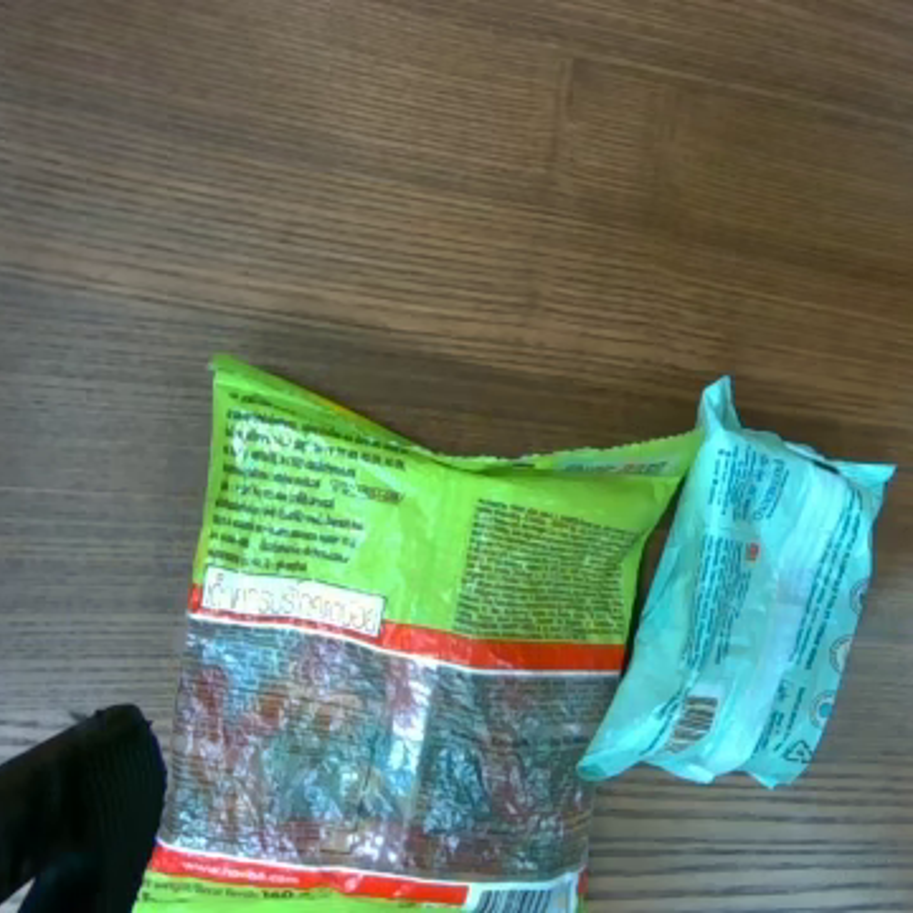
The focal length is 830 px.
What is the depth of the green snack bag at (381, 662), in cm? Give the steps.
Real span ≈ 12.2 cm
Endpoints: (188, 635), (610, 695)
Span in pixels = √((610 - 188)² + (695 - 635)²) = 426 px
Depth = focal length × real span / span in pixels = 830 × 12.2 / 426 = 23.8 cm
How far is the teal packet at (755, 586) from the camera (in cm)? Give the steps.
Real span ≈ 11.0 cm
Endpoints: (691, 780), (801, 448)
Span in pixels = √((801 - 691)² + (780 - 448)²) = 350 px
Depth = focal length × real span / span in pixels = 830 × 11.0 / 350 = 26.1 cm
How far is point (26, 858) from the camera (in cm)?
7.3
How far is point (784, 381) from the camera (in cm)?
28.9
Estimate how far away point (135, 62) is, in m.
0.231
